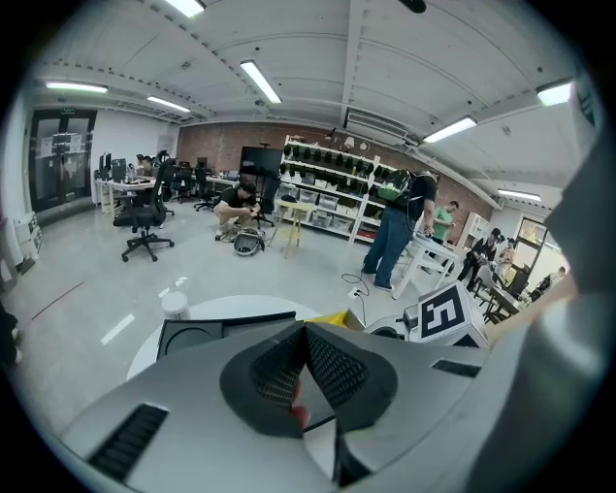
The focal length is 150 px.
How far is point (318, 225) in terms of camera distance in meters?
3.407

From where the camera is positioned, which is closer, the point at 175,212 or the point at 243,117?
the point at 175,212

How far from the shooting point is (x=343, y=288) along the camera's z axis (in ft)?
5.557

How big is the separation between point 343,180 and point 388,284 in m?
2.343

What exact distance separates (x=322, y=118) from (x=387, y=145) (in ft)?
5.635

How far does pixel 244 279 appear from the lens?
1441 millimetres

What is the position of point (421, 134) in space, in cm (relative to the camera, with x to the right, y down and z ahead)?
(249.2, -245.7, 224.5)

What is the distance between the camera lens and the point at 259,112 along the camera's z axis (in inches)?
119.46

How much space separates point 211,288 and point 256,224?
196.5 cm

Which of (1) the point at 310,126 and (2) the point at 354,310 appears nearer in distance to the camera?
(2) the point at 354,310

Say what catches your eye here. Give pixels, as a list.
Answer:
- white bottle [175, 305]

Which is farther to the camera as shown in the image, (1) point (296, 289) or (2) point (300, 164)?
(2) point (300, 164)

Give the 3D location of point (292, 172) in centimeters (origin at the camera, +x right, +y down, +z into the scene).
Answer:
(-34.5, -165.6, 304.1)

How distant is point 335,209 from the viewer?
3.312m

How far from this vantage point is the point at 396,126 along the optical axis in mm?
2176

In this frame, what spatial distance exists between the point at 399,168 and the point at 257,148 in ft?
11.867

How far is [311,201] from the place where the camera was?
3284 millimetres

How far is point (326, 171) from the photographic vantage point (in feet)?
9.789
